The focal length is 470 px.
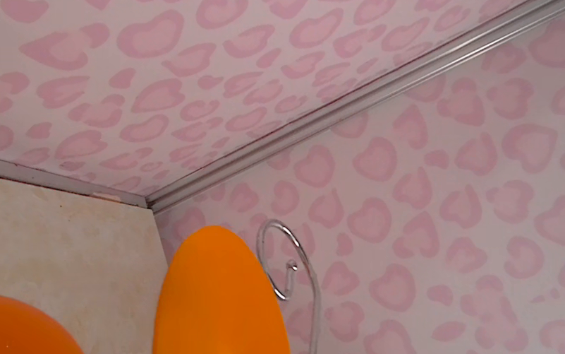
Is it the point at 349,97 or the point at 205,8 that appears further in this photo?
the point at 349,97

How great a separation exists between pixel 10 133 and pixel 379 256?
591 mm

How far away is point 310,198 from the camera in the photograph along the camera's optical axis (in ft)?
2.833

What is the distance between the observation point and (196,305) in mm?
115

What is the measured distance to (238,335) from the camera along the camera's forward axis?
135mm

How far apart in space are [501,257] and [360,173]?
24.8 cm

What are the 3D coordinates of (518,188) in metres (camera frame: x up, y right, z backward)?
(-0.017, 0.360, -0.790)

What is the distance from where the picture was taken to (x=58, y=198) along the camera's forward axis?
611 millimetres

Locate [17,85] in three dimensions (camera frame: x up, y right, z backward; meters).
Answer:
(0.088, -0.273, -0.456)

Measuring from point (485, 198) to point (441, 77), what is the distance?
0.200 meters

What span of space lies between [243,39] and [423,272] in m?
0.470

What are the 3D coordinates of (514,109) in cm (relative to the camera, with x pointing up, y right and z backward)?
(10.0, 36.2, -80.7)

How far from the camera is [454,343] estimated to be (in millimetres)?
781

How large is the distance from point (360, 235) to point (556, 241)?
0.942 feet

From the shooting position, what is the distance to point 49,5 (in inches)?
15.23

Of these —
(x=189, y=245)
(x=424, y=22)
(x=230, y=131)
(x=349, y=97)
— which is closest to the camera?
(x=189, y=245)

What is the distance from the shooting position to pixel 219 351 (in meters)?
0.124

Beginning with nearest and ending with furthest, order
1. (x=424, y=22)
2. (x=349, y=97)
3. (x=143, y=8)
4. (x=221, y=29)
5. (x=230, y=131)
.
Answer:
(x=143, y=8) → (x=221, y=29) → (x=424, y=22) → (x=230, y=131) → (x=349, y=97)

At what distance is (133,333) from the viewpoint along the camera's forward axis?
2.159 feet

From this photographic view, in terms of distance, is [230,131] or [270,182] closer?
[230,131]

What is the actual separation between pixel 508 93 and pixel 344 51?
0.296m

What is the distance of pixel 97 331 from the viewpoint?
58.5cm

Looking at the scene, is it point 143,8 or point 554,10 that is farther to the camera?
point 554,10
